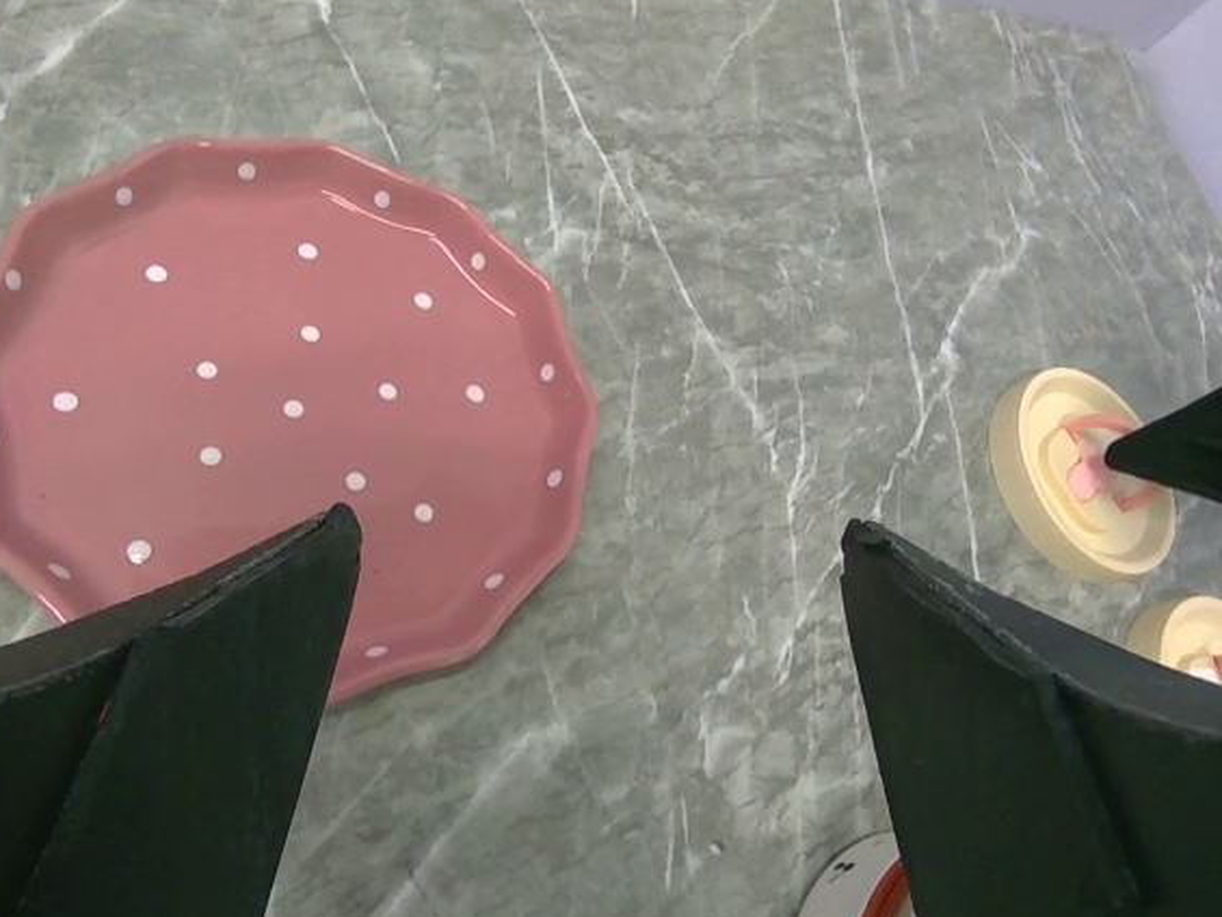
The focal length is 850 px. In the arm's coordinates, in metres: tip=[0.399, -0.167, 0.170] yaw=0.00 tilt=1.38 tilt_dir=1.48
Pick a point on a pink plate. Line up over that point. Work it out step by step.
Pink plate: at (228, 336)
Spot straight below the gripper: (426, 671)
Error right in the picture ≈ -0.078 m
Error up in the picture ≈ 0.103 m
Picture right, in the arm's axes = (cos(yaw), sin(yaw)) = (cos(0.00), sin(0.00)) = (1.000, 0.000)
Picture up, in the arm's axes = (-sin(yaw), cos(yaw)) = (0.000, 1.000)
Move = error right × picture right + error up × picture up = -0.078 × (1.000, 0.000) + 0.103 × (0.000, 1.000) = (-0.078, 0.103) m
Target = tip + move = (0.399, -0.167) + (-0.078, 0.103) = (0.321, -0.064) m
Distance to move = √((-0.078)² + 0.103²) = 0.129 m
Already lined up (within 0.02 m)? 0.129 ≥ 0.02, so no
